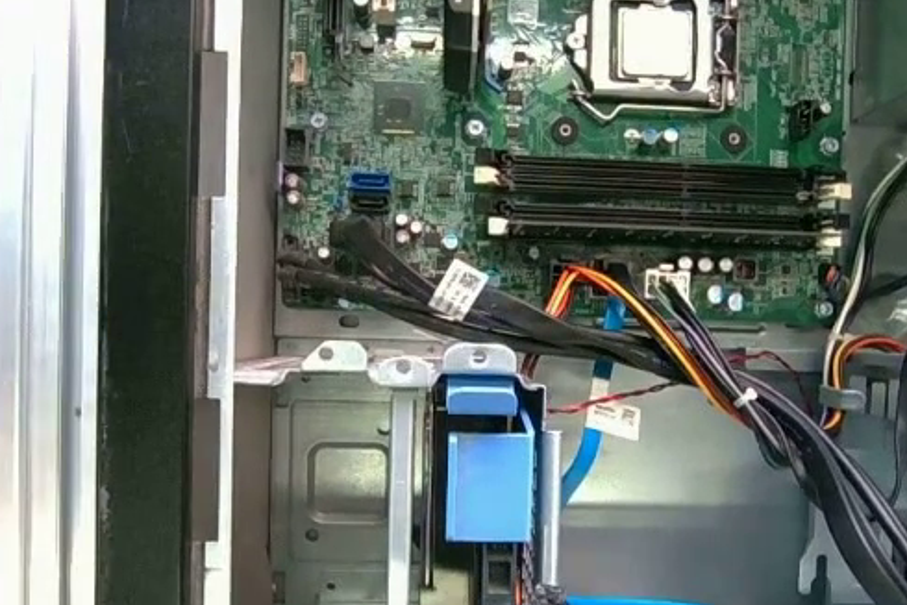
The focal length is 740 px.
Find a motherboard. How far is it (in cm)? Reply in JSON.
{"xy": [541, 82], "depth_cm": 31.3}
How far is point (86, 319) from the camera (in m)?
0.325
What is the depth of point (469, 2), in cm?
24.3
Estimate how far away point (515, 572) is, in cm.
18.3
